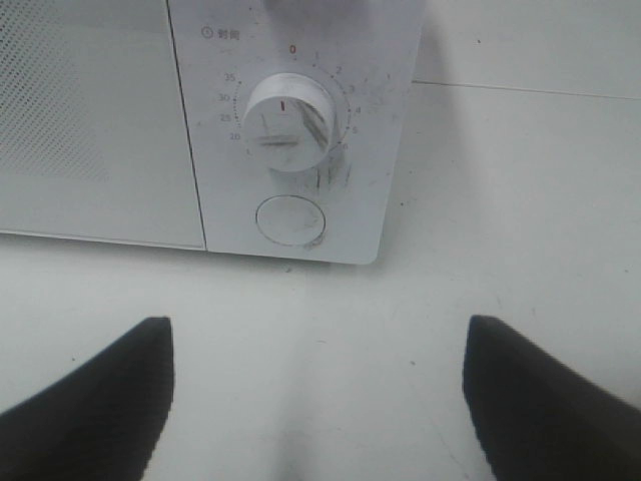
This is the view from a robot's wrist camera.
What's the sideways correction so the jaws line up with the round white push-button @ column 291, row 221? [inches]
left: 0.5 in

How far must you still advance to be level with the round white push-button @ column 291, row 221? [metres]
0.137 m

